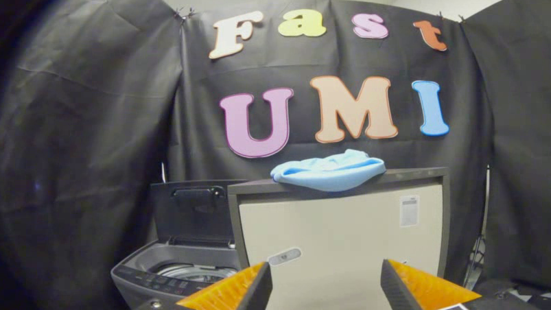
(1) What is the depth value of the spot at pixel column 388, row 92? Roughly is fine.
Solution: 0.80 meters from the camera.
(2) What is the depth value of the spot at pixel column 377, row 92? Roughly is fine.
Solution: 0.80 meters from the camera.
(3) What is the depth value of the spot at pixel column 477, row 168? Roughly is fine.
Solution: 0.71 meters from the camera.
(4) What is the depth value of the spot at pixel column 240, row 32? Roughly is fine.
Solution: 0.95 meters from the camera.
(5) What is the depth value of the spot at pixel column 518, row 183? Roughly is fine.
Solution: 0.53 meters from the camera.
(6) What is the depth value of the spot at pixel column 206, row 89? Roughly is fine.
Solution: 0.95 meters from the camera.
